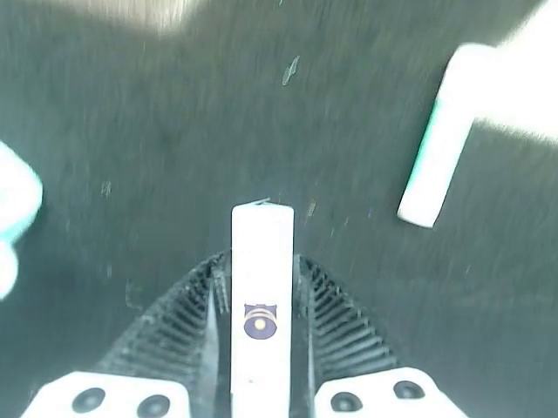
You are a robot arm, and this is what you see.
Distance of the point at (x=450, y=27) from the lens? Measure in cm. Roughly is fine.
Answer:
21 centimetres.
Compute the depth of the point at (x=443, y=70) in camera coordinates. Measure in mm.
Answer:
Maybe 210 millimetres.
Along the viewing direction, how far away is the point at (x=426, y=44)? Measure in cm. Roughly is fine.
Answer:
Somewhere near 21 centimetres.
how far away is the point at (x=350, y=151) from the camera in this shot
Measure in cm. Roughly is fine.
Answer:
Close to 22 centimetres.
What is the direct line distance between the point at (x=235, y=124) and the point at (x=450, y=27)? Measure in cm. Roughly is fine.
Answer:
Approximately 13 centimetres.
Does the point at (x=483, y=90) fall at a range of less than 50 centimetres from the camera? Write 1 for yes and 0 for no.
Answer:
1
